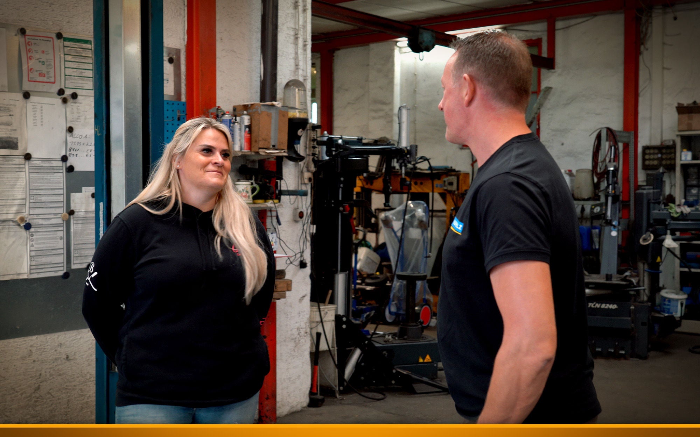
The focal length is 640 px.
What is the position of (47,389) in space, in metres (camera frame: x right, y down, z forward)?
(-1.55, 0.88, 3.26)

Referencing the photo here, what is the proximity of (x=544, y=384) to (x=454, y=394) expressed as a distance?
0.80 feet

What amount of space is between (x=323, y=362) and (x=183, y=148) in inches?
114

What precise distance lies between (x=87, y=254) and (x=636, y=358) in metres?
4.68

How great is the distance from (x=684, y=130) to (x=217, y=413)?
6784mm

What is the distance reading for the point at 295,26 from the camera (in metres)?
3.98

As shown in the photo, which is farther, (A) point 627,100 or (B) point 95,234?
(A) point 627,100

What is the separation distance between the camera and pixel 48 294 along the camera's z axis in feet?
10.7

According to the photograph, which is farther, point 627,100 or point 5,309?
point 627,100

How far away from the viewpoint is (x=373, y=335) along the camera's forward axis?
492 cm

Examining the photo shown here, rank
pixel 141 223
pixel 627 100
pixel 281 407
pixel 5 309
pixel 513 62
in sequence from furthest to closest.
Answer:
pixel 627 100, pixel 281 407, pixel 5 309, pixel 141 223, pixel 513 62

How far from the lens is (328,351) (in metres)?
4.54

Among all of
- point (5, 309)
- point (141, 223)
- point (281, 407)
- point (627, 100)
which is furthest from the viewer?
point (627, 100)

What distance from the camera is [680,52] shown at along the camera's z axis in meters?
7.46

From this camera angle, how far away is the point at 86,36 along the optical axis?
3309mm

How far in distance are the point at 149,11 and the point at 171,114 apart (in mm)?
991

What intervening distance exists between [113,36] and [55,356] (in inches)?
71.7

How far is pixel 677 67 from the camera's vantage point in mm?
7484

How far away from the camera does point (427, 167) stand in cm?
852

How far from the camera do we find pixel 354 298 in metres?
6.80

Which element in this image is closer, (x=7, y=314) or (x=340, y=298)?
(x=7, y=314)

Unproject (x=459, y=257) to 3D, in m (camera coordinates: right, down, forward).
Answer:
(0.20, 0.07, 1.18)

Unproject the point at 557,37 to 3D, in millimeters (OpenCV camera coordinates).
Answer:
(2699, -2354, 8289)
